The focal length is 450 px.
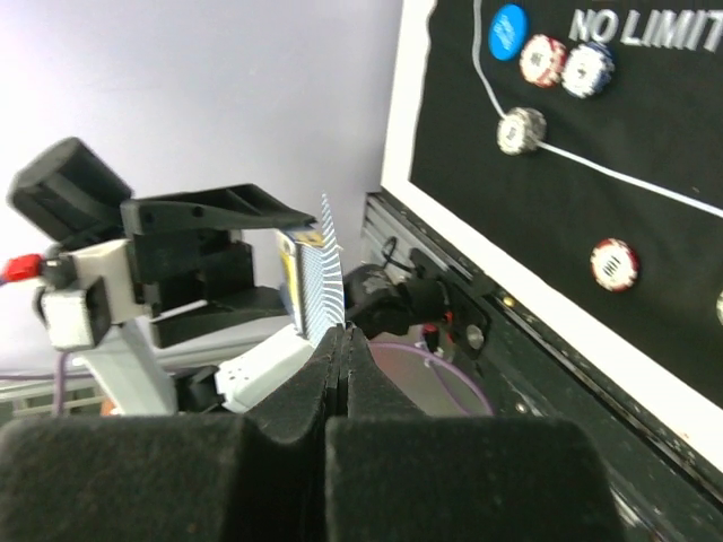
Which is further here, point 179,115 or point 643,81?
point 179,115

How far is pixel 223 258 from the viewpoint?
1.180 feet

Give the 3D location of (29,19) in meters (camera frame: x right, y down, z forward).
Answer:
(-0.403, -0.306, 0.530)

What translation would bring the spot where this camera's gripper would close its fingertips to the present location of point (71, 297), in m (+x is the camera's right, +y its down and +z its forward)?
(-0.179, -0.004, 0.128)

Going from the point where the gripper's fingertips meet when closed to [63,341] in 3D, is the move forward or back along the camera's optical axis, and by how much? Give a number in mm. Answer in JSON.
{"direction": "forward", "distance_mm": 138}

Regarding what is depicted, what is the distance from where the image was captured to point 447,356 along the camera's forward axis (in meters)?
0.631

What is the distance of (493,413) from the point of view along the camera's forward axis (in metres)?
0.537

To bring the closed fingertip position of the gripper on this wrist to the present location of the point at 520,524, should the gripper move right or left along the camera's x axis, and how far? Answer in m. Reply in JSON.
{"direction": "right", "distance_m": 0.016}

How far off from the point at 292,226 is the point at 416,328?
42.6 cm

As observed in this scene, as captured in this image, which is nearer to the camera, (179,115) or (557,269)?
(557,269)

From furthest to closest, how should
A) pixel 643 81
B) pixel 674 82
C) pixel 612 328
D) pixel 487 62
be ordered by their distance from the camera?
1. pixel 487 62
2. pixel 612 328
3. pixel 643 81
4. pixel 674 82

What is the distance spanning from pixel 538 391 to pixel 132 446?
0.497 m

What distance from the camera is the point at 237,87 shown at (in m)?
0.656

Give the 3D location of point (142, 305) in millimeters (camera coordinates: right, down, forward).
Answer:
(-171, 25, 340)

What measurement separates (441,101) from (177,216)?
0.401 m

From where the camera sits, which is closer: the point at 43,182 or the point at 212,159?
the point at 43,182

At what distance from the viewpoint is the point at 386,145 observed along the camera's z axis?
736 mm

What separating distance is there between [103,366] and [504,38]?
530 mm

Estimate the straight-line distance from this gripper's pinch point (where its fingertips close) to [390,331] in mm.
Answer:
424

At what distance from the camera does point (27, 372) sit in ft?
2.478

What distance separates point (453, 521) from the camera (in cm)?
2.9

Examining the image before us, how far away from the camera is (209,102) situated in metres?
0.651

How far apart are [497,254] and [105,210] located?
1.291ft

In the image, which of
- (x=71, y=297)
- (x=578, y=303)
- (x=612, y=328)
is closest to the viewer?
(x=71, y=297)

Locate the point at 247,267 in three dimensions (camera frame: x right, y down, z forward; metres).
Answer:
(-0.099, -0.005, 0.376)

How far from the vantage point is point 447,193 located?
588 mm

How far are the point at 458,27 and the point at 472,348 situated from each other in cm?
39.3
